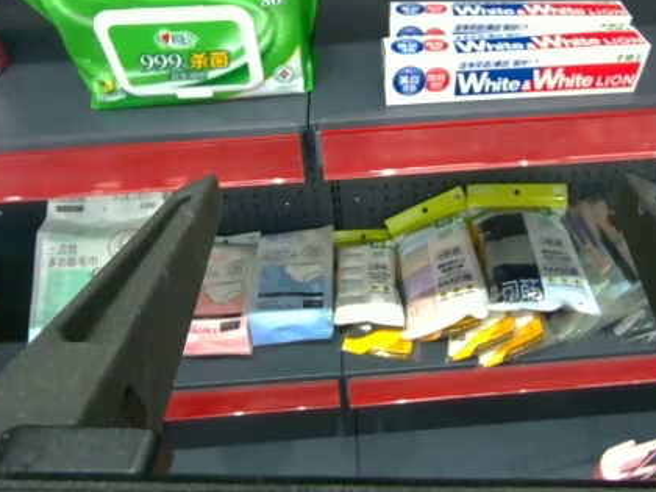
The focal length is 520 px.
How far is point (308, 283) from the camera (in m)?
0.730
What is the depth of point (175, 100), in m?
0.416
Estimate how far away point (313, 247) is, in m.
0.780
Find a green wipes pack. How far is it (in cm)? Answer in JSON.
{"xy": [175, 22], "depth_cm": 36.4}
